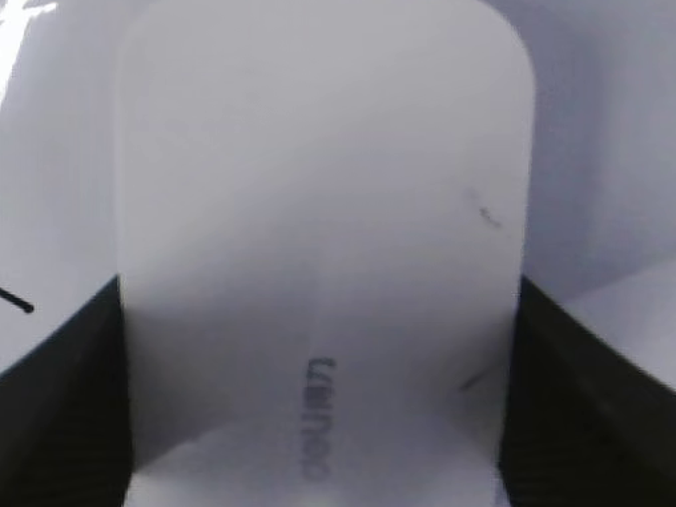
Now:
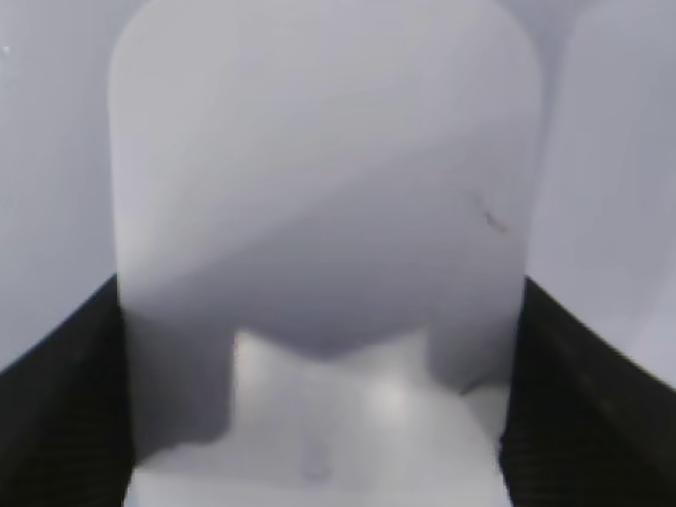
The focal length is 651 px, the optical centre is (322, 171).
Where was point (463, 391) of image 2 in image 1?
moved
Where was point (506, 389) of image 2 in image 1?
moved
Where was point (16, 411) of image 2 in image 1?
on the gripper
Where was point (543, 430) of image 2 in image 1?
on the gripper
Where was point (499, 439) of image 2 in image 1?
moved
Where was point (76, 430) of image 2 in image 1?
on the gripper
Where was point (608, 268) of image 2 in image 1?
out of view
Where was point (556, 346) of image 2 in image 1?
on the gripper
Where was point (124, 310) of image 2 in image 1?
on the gripper
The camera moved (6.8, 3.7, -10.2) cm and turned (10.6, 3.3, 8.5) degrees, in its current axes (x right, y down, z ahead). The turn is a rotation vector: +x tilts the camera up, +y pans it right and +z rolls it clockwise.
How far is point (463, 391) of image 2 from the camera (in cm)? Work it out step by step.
Same point in image 1: it moved, so can't triangulate
Estimated depth ≈ 10.2 cm
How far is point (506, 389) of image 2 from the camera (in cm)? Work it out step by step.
Same point in image 1: it moved, so can't triangulate
Estimated depth ≈ 10.2 cm
